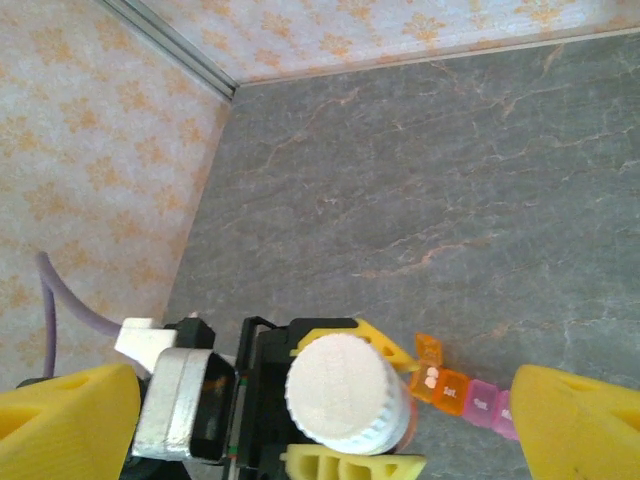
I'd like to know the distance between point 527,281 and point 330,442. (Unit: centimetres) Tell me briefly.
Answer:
distance from point 527,281 to point 330,442 is roughly 33.5 cm
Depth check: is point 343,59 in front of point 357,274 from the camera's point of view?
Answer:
No.
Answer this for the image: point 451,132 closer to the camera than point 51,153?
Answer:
Yes.
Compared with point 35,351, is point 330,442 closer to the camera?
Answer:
Yes.
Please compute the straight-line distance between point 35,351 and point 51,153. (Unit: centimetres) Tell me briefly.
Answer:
The real-world distance between point 35,351 and point 51,153 is approximately 30.1 cm.
